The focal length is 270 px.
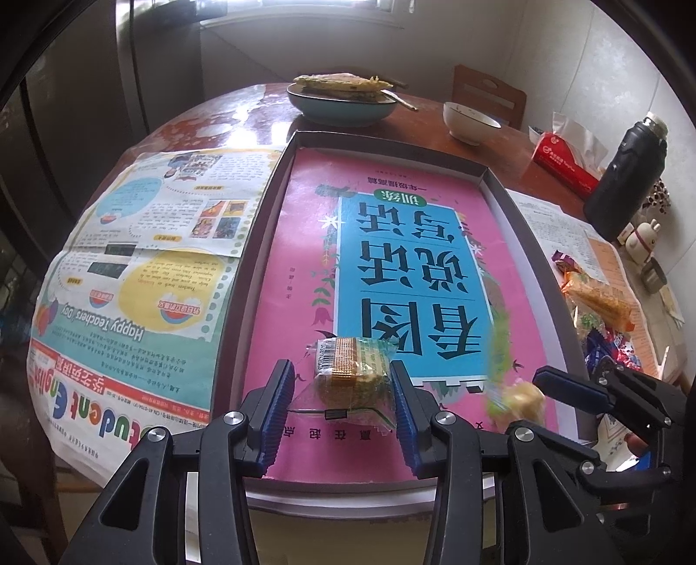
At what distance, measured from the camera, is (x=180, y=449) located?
6.3cm

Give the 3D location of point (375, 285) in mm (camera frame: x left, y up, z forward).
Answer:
(-21, 8, 178)

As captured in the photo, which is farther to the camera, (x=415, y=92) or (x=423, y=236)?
(x=415, y=92)

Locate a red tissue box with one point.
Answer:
(561,161)

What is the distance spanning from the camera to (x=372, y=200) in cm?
22.8

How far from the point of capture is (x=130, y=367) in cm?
13.2

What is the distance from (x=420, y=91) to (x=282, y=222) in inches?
51.52

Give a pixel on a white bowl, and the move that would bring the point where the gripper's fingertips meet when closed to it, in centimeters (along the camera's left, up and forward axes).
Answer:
(470,121), offset (-21.6, 33.3, 21.5)

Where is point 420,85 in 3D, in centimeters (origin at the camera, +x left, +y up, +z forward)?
(-37.9, 103.4, 96.2)

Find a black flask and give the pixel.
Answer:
(626, 174)

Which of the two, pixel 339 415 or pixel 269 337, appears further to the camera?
pixel 269 337

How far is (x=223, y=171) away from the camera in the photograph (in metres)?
0.254

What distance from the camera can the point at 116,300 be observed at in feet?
0.504

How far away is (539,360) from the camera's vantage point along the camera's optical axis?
0.160 metres

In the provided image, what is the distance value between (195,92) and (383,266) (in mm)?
1240

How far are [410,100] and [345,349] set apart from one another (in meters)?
0.689

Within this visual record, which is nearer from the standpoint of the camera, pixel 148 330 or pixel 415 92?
pixel 148 330

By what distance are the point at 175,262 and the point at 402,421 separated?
19.4 cm

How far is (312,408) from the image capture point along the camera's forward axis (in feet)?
0.413

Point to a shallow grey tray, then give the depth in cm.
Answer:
(269, 208), 18.4 cm

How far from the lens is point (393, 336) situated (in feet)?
0.522
